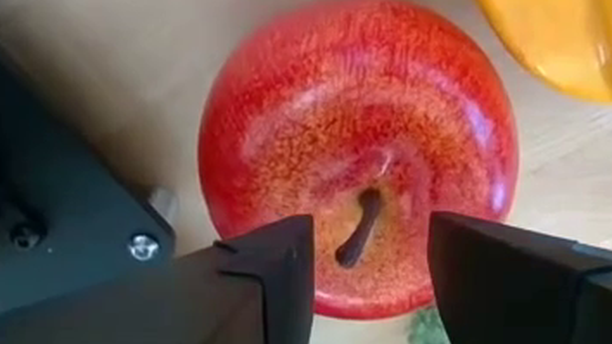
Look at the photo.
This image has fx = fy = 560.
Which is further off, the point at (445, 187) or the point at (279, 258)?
the point at (445, 187)
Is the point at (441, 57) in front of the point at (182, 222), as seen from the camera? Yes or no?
yes
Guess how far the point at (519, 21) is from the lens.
13.1 cm
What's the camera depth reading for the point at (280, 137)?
11.9 cm
